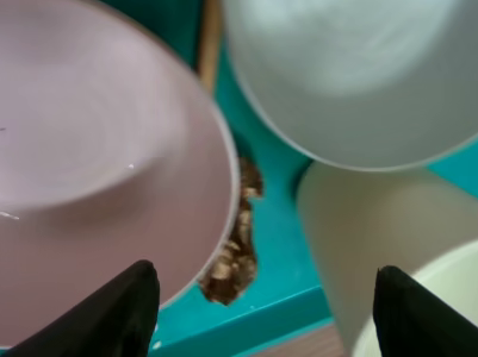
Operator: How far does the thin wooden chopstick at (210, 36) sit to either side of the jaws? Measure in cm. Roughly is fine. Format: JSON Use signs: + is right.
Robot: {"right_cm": -2}
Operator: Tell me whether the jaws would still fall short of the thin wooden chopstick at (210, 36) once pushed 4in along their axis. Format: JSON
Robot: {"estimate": false}
